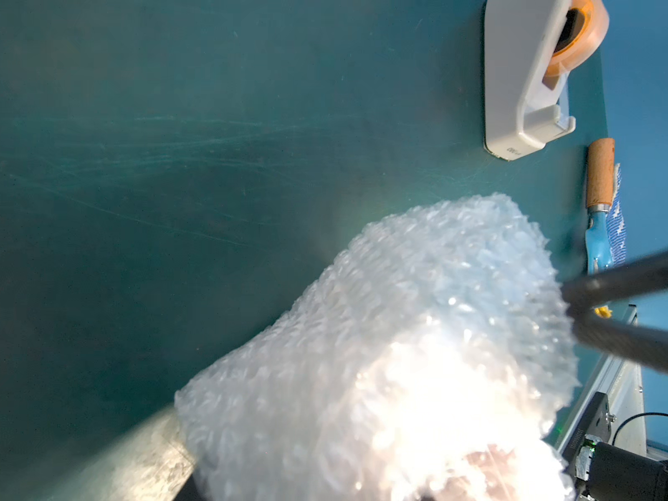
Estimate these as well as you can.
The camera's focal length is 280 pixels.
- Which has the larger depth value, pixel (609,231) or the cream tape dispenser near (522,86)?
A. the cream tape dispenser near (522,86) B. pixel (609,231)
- B.
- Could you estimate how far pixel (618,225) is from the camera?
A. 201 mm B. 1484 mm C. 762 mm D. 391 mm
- D.
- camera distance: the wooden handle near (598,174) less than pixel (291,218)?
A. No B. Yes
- A.
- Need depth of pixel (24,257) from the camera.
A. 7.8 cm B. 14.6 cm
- A.
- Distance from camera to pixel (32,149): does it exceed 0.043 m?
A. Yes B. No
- A.
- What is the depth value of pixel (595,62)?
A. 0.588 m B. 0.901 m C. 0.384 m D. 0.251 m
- C.
